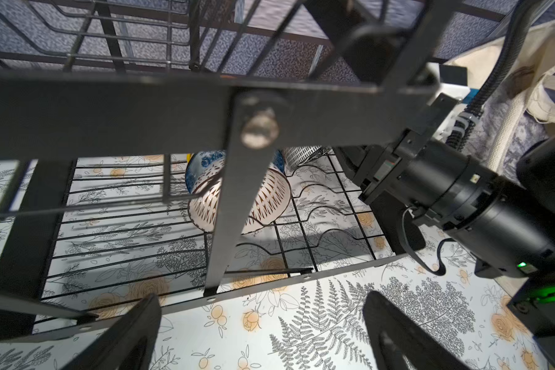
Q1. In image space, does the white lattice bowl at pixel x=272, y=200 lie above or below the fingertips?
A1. In the photo, the white lattice bowl at pixel x=272, y=200 is above the fingertips.

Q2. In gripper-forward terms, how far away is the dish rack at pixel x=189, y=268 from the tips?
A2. Something like 11.5 centimetres.

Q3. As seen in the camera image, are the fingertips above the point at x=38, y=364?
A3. Yes.

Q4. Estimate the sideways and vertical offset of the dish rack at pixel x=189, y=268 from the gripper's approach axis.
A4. It's 8.3 centimetres to the left and 10.7 centimetres down.

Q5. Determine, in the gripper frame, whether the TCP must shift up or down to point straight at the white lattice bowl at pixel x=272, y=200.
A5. Move down.

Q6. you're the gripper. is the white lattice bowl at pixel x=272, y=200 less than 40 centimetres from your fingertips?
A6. Yes.

